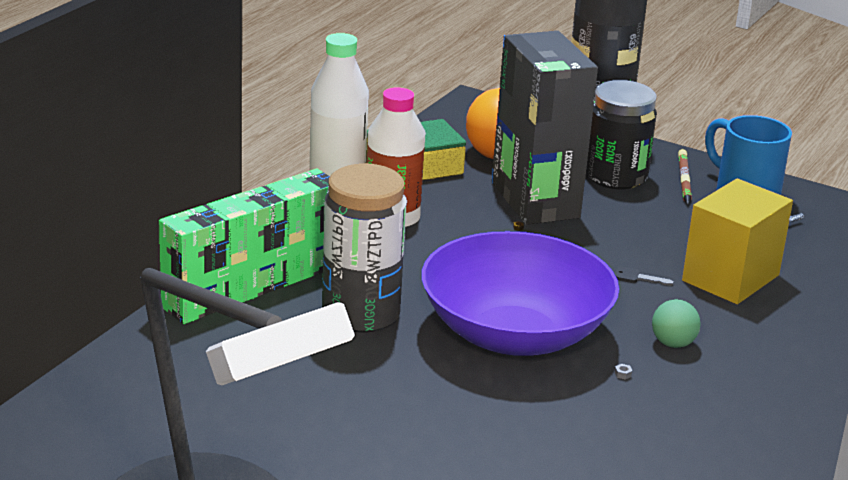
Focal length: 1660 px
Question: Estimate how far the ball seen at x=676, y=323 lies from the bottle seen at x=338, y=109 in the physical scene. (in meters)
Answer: Roughly 0.40 m

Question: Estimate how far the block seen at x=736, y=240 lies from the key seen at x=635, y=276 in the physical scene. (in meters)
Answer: Roughly 0.11 m

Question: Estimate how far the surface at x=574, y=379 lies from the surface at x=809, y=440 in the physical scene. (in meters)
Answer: Roughly 0.20 m

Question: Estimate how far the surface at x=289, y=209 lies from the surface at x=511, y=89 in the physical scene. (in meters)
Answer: Roughly 0.29 m

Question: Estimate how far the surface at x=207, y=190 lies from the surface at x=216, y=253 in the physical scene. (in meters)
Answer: Roughly 0.70 m

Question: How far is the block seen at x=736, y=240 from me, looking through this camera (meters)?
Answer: Roughly 1.53 m

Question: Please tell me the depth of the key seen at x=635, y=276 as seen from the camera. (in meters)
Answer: Roughly 1.59 m

